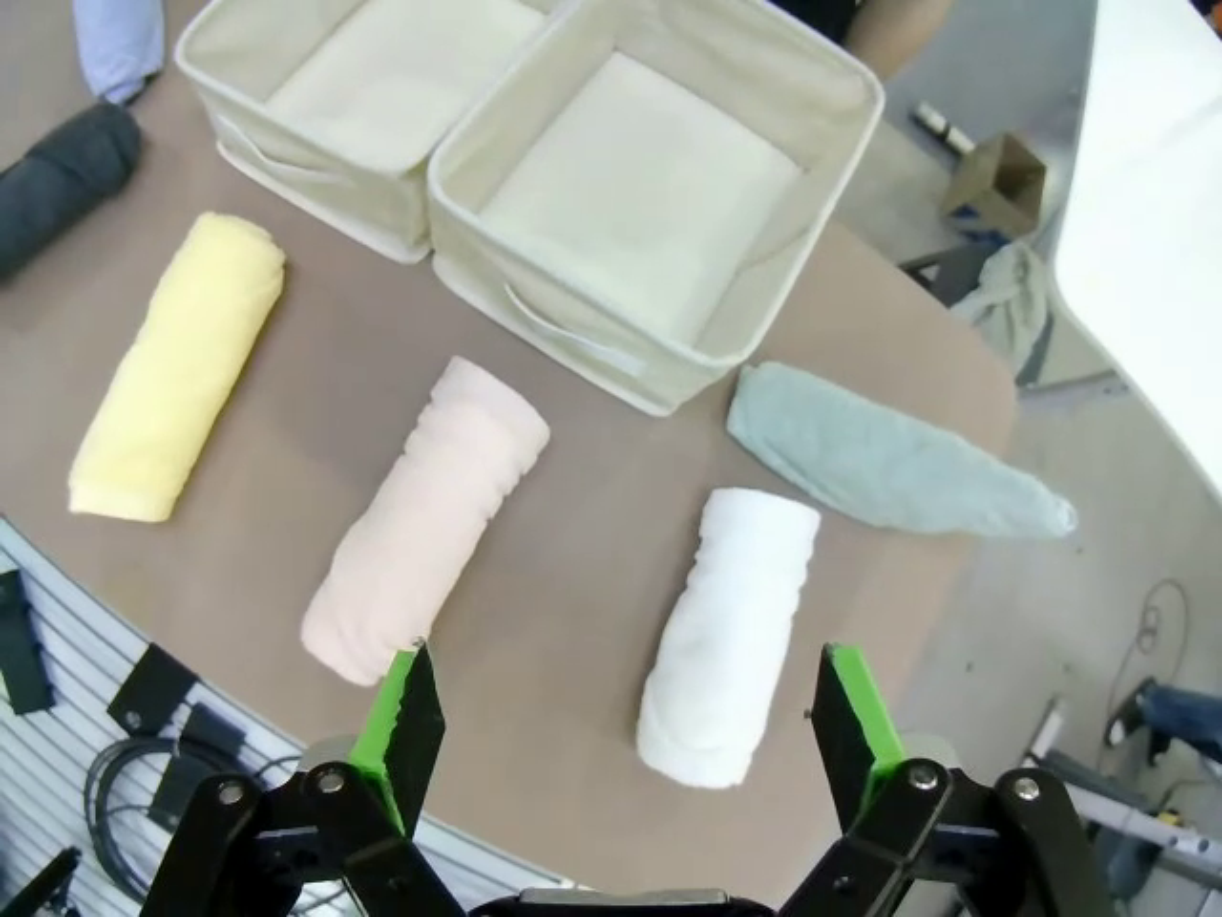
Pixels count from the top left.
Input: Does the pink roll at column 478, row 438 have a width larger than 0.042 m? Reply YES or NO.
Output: YES
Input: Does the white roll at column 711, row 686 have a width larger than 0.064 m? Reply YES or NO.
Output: YES
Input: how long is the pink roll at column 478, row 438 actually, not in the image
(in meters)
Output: 0.212 m
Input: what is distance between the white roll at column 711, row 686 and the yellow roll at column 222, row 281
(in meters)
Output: 0.429 m
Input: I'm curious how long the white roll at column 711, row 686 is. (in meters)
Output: 0.210 m
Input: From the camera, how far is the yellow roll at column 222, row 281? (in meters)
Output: 0.402 m
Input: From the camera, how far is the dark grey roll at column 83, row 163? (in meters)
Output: 0.387 m
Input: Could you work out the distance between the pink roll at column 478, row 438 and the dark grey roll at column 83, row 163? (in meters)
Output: 0.401 m
